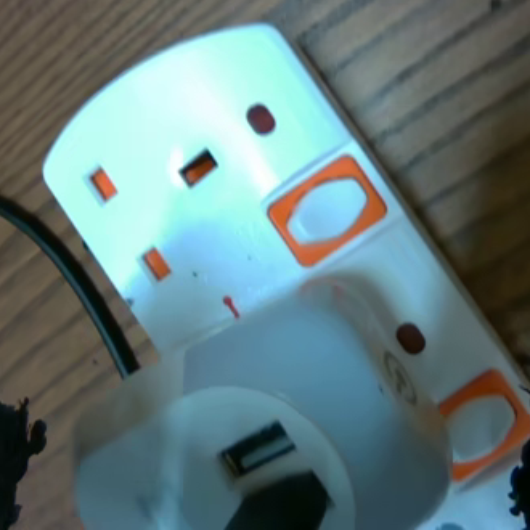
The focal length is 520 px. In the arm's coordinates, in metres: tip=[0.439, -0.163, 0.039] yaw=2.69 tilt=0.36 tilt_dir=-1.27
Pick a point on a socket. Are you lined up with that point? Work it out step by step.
Socket: pixel (207, 225)
Going straight down, the gripper lands at: (280, 429)
Gap right in the image ≈ -0.022 m
Gap up in the image ≈ 0.034 m
Image right, in the arm's axes = (cos(yaw), sin(yaw)) = (cos(2.69), sin(2.69)) = (-0.900, 0.436)
Image up, in the arm's axes = (-sin(yaw), cos(yaw)) = (-0.436, -0.900)
Move = gap right × image right + gap up × image up = -0.022 × (-0.900, 0.436) + 0.034 × (-0.436, -0.900) = (0.005, -0.040) m
Target = tip + move = (0.439, -0.163) + (0.005, -0.040) = (0.444, -0.203) m
Distance to move = √(0.005² + (-0.040)²) = 0.040 m
Lined up (within 0.02 m)? 0.040 ≥ 0.02, so no
